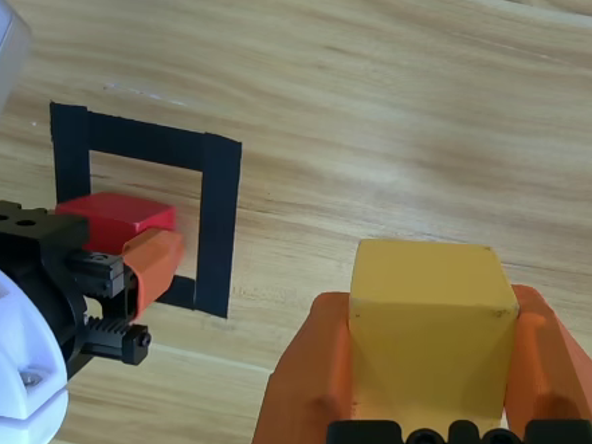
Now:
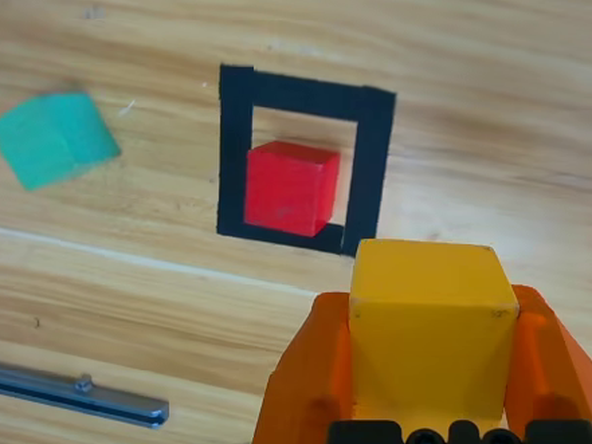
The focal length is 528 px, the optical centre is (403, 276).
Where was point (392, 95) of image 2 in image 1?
[237, 145]
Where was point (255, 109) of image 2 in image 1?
[92, 152]
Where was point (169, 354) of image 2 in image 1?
hidden
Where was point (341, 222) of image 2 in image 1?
[192, 275]
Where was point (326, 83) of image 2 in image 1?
[167, 129]
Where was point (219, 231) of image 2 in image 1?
hidden
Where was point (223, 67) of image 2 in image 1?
[54, 106]
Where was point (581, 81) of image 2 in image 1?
[437, 137]
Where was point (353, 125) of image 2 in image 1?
[198, 174]
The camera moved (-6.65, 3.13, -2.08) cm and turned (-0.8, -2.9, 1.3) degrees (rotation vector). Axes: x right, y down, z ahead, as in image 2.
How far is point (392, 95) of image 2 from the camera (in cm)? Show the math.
Same point in image 1: (237, 145)
Lens distortion: small
Corrected for the turn = (237, 145) rotated by (0.8, 2.9, -1.3) degrees = (262, 143)
Disparity in x = 262 - 392 = -130 px
Pixels from centre = 262 - 403 = -141 px
Depth = (focal length * move right - pixels from centre * move ahead) / disparity = (528 * (-6.65) - (-141) * (-2.08)) / (-130) = (-3511.2 - 293.28) / (-130) = -3804.48 / (-130) = 29.3 cm
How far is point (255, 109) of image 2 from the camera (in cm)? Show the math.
Same point in image 1: (92, 152)
Lens distortion: small
Corrected for the turn = (92, 152) rotated by (0.8, 2.9, -1.3) degrees = (123, 154)
Disparity in x = 123 - 255 = -132 px
Pixels from centre = 123 - 403 = -280 px
Depth = (focal length * move right - pixels from centre * move ahead) / disparity = (528 * (-6.65) - (-280) * (-2.08)) / (-132) = (-3511.2 - 582.4) / (-132) = -4093.6 / (-132) = 31.0 cm
